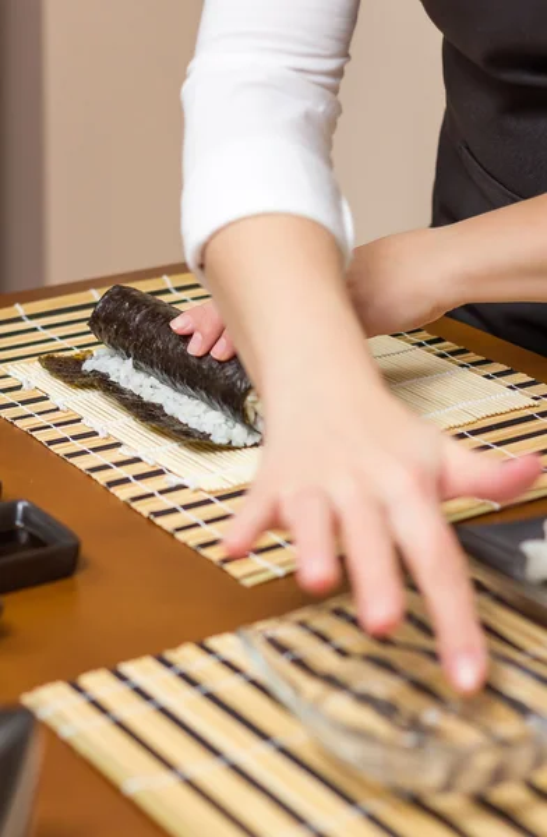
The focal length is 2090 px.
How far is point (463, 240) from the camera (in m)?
1.701
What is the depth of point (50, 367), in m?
1.773
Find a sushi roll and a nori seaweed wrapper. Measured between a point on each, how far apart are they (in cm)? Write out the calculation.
Sushi roll: at (161, 374), depth ≈ 173.4 cm
Nori seaweed wrapper: at (119, 395), depth ≈ 171.6 cm
Difference in the image plane ≈ 3.8 cm
Depth difference = 173.4 - 171.6 = 1.8 cm
Straight-line distance = √(difference in the image plane² + depth difference²) = √(3.8² + 1.8²) = 4.2 cm
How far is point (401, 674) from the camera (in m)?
1.254
